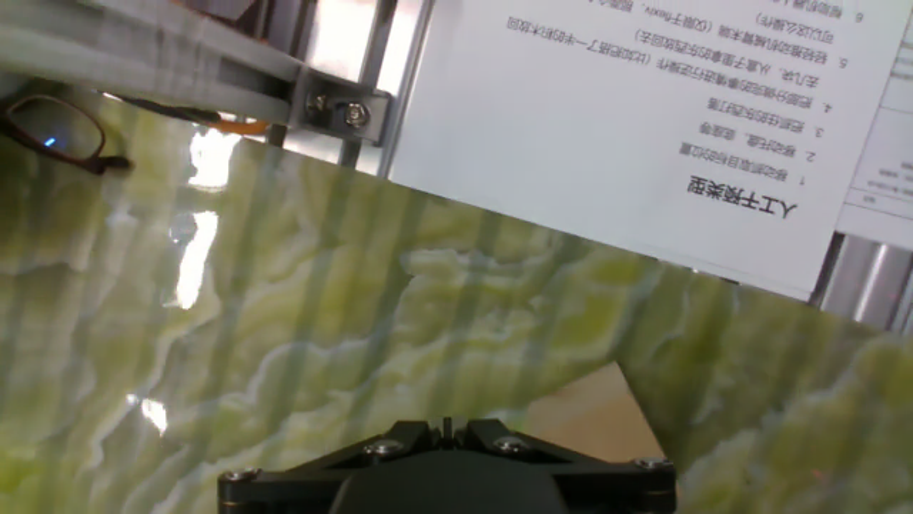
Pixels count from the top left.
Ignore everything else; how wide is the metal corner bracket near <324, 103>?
1.1 in
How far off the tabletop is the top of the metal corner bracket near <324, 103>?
1.3 in
